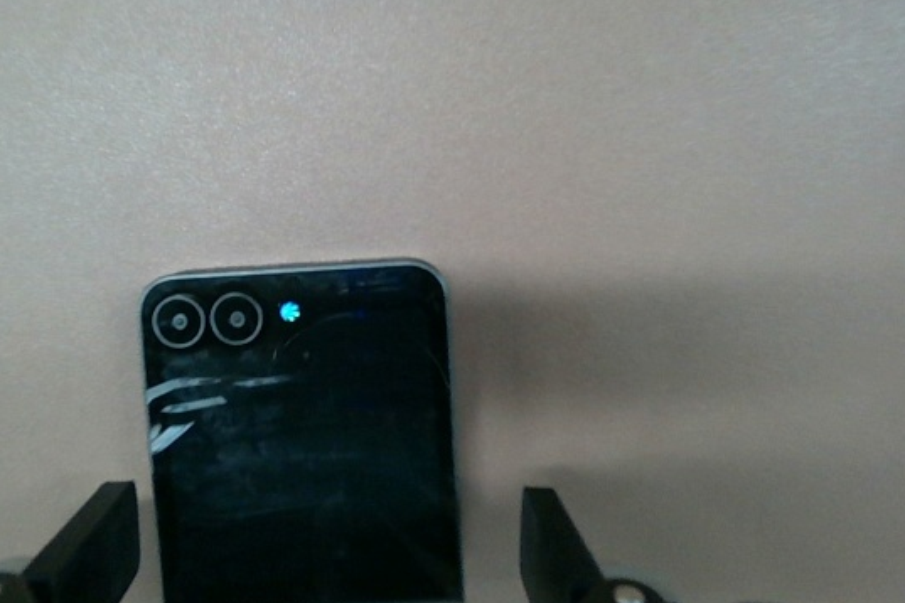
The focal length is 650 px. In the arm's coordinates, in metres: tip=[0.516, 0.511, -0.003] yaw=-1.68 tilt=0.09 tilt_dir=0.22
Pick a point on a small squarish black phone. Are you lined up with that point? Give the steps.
Small squarish black phone: pixel (300, 389)
Spot straight below the gripper: (335, 502)
Error right in the picture ≈ -0.007 m
Error up in the picture ≈ 0.030 m
Picture right, in the arm's axes = (cos(yaw), sin(yaw)) = (cos(-1.68), sin(-1.68)) = (-0.109, -0.994)
Picture up, in the arm's axes = (-sin(yaw), cos(yaw)) = (0.994, -0.109)
Move = error right × picture right + error up × picture up = -0.007 × (-0.109, -0.994) + 0.030 × (0.994, -0.109) = (0.031, 0.004) m
New position = tip + move = (0.516, 0.511) + (0.031, 0.004) = (0.547, 0.515) m
Length of the move = √(0.031² + 0.004²) = 0.031 m
Lined up (within 0.02 m)? 0.031 ≥ 0.02, so no
